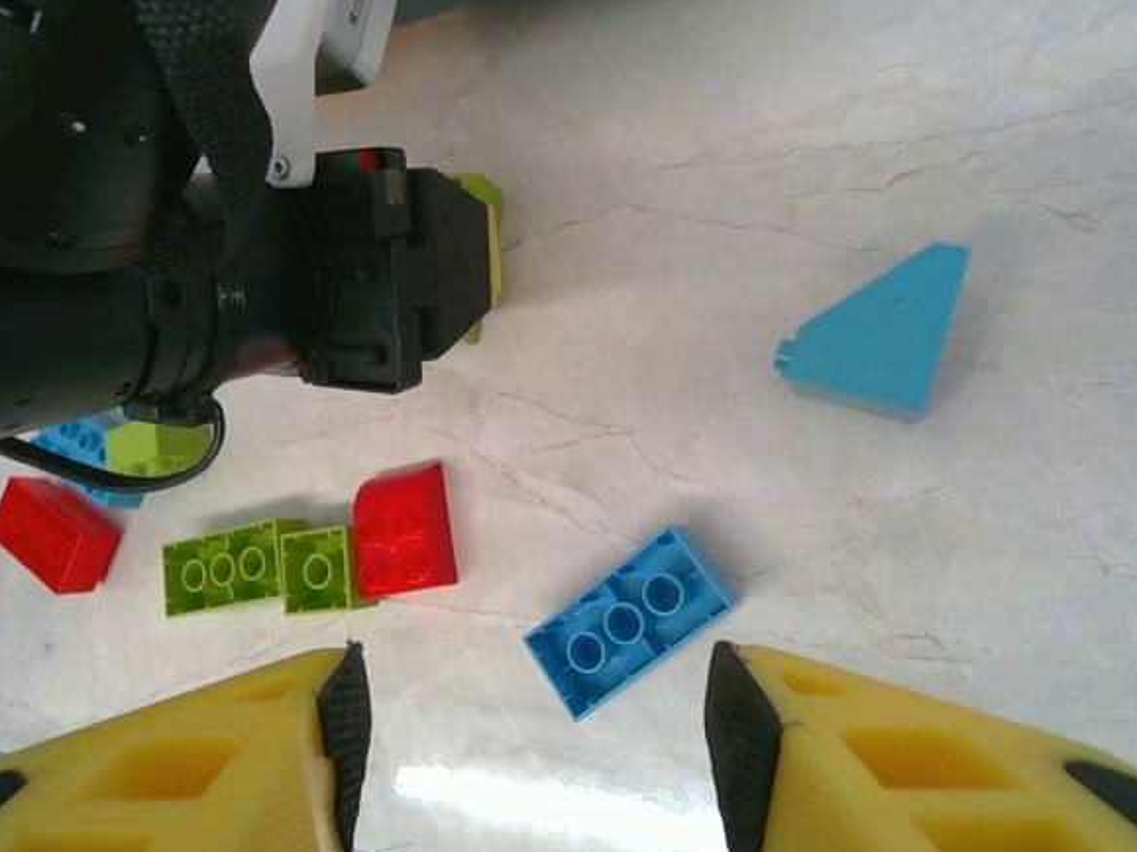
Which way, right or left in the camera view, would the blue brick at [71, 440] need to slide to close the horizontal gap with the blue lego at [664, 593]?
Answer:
right
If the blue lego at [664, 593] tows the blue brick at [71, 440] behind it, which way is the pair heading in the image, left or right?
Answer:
right
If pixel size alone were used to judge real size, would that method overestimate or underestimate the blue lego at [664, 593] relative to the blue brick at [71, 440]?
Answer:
overestimate
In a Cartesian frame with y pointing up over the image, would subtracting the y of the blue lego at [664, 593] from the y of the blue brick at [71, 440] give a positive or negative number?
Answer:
positive
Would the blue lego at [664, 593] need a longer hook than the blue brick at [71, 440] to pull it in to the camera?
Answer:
no
